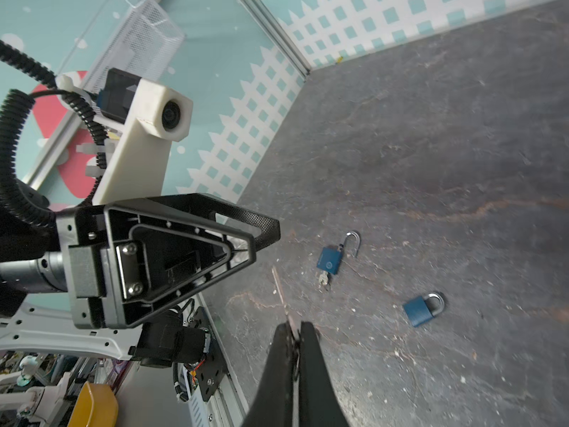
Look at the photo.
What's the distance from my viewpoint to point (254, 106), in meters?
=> 0.776 m.
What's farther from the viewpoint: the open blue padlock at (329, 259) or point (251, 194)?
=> The more distant is point (251, 194).
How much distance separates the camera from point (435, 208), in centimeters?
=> 30.8 cm.
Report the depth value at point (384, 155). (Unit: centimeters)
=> 40.3 cm from the camera.
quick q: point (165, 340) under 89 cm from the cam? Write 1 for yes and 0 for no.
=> 1
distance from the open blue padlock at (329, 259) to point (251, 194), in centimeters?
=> About 37.4 cm apart.
